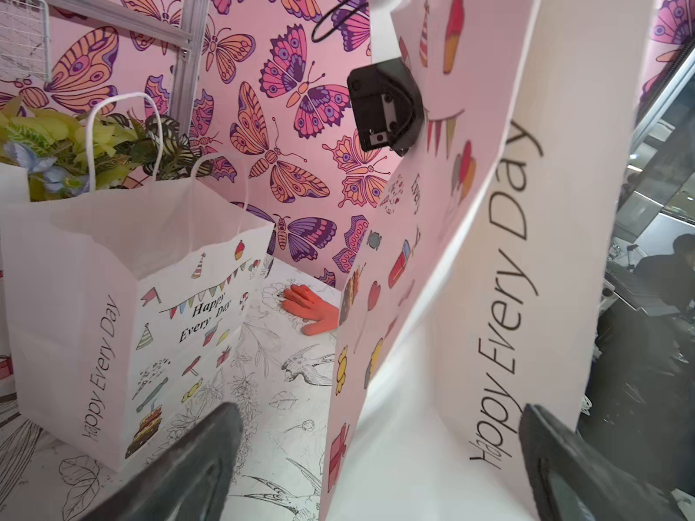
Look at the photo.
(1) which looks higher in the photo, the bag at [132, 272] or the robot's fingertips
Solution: the bag at [132, 272]
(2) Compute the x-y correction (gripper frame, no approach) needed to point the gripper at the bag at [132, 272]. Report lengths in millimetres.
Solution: left 217 mm, down 39 mm
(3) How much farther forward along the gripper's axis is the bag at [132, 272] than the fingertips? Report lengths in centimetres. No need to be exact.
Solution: 16 cm
